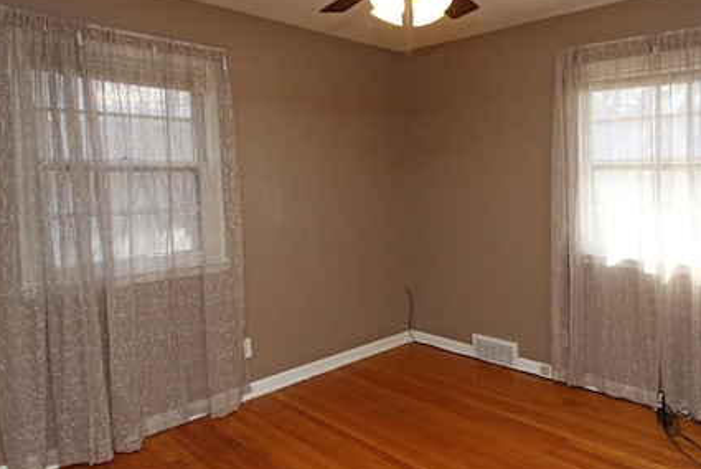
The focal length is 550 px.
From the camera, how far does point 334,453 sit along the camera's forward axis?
2.90 meters

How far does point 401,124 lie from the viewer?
471 centimetres

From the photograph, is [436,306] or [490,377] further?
[436,306]

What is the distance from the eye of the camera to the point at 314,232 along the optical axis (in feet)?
13.5

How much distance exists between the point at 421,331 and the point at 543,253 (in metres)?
1.40

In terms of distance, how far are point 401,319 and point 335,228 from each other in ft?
3.56

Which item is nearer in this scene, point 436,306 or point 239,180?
point 239,180

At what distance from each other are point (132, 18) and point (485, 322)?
3.08 metres

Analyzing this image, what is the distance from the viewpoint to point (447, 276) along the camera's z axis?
4460 millimetres

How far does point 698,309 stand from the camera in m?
2.91

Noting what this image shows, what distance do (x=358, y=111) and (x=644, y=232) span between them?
2291 millimetres

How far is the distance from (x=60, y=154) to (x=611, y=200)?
3.11 meters

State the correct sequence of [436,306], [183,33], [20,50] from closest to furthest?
[20,50]
[183,33]
[436,306]

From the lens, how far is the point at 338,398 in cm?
363

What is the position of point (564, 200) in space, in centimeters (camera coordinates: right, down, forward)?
(143, -22, 352)

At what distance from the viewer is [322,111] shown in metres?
4.11

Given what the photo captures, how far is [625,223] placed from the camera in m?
3.29

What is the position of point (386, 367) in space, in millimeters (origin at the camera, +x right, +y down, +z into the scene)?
(288, 1032, 4181)

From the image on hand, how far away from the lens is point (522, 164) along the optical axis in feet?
12.7

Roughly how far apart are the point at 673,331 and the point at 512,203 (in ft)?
4.59

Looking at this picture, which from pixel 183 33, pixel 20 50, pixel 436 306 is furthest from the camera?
pixel 436 306

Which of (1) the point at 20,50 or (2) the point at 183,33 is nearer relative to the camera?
(1) the point at 20,50

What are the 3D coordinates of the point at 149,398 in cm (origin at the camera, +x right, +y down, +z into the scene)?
(-113, 94, 320)
